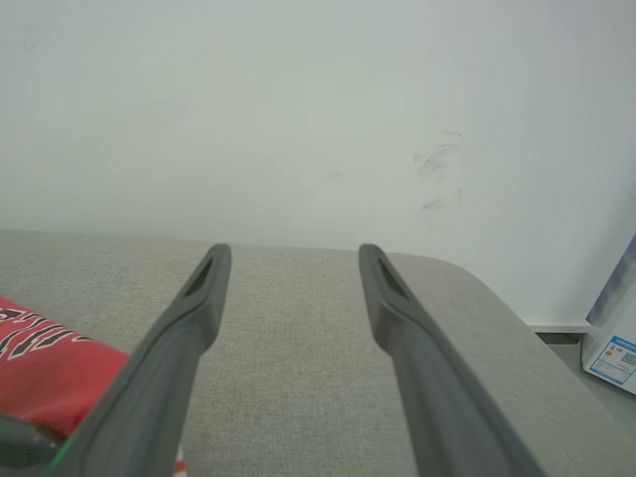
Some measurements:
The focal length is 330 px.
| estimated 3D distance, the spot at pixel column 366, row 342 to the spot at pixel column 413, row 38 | 510 mm |
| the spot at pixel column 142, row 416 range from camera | 58 mm |
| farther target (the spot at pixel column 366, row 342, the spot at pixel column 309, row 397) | the spot at pixel column 366, row 342 |
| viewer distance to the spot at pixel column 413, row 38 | 550 mm |
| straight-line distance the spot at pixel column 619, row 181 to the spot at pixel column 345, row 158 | 603 mm |
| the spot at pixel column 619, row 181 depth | 720 mm |
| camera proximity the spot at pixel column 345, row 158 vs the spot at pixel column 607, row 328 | the spot at pixel column 345, row 158 |
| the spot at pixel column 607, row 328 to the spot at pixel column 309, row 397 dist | 897 mm |
